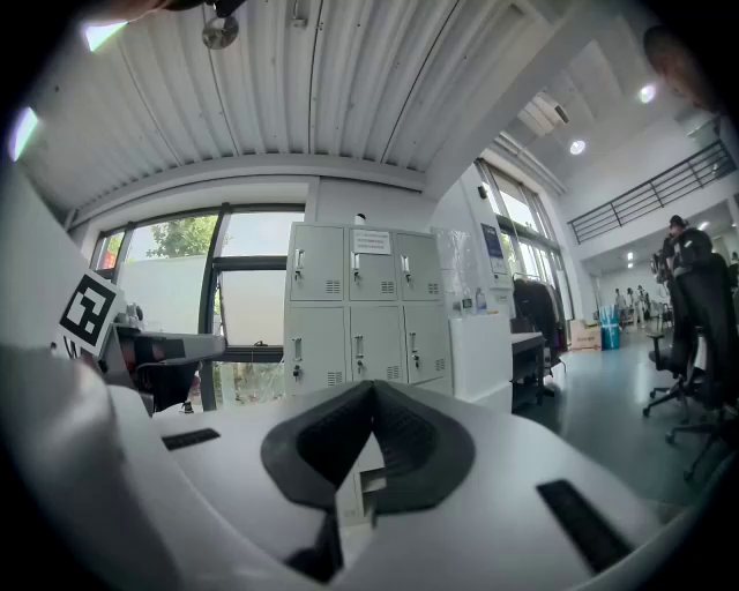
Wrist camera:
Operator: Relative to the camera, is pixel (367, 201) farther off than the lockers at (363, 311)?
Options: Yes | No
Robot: Yes
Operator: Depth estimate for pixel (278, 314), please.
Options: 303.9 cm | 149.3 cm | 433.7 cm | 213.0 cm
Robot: 149.3 cm
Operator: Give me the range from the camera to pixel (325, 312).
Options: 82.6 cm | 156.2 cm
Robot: 82.6 cm
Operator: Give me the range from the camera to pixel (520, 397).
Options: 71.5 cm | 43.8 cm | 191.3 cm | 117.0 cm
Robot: 117.0 cm
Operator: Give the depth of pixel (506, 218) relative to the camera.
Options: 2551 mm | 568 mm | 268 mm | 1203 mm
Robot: 2551 mm
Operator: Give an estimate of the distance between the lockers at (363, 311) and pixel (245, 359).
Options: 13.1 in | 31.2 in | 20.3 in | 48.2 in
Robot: 48.2 in
